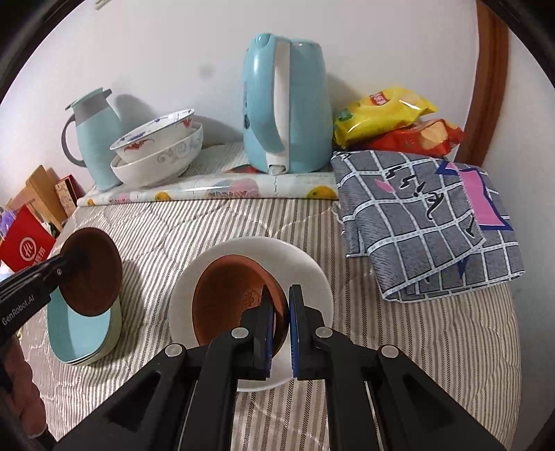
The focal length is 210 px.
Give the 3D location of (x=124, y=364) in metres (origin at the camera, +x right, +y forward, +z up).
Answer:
(-0.178, 0.159, -0.144)

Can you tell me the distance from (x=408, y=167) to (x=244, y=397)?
0.301 m

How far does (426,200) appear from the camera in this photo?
0.693 ft

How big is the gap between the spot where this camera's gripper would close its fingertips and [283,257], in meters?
0.052

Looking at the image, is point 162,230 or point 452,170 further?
point 162,230

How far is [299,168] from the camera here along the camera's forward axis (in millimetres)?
299

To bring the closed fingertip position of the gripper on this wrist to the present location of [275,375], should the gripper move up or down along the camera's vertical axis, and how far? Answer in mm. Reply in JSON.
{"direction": "down", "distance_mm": 51}

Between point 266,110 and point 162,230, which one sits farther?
point 162,230

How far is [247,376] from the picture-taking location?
0.065m

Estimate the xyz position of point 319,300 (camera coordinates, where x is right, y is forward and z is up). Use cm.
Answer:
(2.7, 14.9, -4.7)

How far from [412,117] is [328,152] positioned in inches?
6.00

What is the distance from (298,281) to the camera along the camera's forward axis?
172 millimetres

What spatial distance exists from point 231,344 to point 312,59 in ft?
0.998

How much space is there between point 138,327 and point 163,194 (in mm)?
208

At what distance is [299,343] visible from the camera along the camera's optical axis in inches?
2.91

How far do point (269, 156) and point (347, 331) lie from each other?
0.238m

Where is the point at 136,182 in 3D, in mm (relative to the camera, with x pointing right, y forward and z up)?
(-249, 295, 93)

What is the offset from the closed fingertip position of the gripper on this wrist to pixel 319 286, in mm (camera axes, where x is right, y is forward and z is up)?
(27, 25, 0)

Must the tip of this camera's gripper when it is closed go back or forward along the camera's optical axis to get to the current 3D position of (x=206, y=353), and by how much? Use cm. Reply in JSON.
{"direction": "back", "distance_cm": 5.9}

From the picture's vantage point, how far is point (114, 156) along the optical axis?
34.5 centimetres

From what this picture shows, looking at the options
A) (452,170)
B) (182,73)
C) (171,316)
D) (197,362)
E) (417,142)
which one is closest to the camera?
(197,362)

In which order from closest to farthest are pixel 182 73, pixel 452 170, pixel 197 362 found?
pixel 197 362 < pixel 452 170 < pixel 182 73

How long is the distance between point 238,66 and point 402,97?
0.298 metres

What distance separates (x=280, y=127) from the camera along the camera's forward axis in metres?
0.248

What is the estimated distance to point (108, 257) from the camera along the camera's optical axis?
12.7 cm

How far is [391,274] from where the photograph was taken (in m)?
0.160
